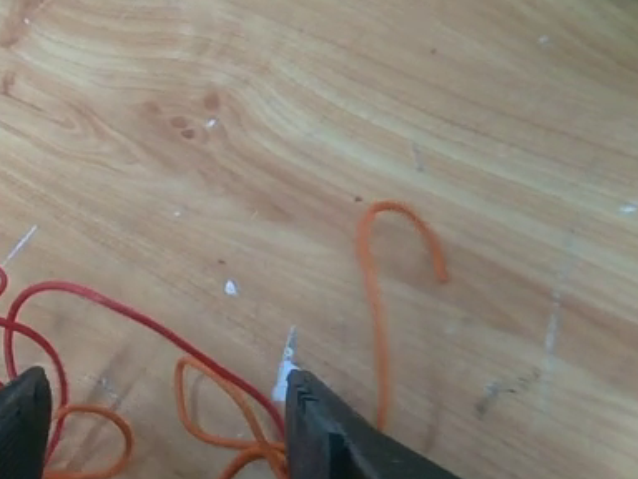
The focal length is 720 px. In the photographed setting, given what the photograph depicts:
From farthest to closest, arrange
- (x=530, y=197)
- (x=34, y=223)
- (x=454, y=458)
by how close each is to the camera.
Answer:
(x=34, y=223), (x=530, y=197), (x=454, y=458)

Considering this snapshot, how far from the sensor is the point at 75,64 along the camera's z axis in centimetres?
22.5

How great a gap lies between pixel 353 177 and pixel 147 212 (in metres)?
0.056

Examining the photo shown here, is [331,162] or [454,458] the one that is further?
[331,162]

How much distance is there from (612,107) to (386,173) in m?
0.051

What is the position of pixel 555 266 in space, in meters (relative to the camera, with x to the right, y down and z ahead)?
(0.049, 0.006, 0.162)

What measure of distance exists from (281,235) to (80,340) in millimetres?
60

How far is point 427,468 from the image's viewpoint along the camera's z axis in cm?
9.5

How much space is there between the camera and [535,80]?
18.3 cm

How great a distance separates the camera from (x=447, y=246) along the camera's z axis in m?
0.169

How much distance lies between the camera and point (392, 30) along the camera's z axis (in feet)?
0.656

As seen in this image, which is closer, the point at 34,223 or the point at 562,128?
the point at 562,128

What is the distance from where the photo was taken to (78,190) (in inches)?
7.98

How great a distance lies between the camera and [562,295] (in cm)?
15.9

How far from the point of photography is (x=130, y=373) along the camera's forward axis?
173 millimetres

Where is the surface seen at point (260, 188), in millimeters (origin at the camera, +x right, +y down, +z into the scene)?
(-16, -13, 188)

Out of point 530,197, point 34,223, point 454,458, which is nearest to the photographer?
point 454,458

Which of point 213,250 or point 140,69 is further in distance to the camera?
point 140,69

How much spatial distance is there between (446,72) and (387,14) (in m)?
0.026

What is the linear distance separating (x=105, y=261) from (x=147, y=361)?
0.109 feet

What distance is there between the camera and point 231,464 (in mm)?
157

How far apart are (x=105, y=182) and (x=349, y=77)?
7.4cm

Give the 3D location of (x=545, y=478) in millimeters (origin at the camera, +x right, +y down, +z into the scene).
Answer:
(43, 46, 144)
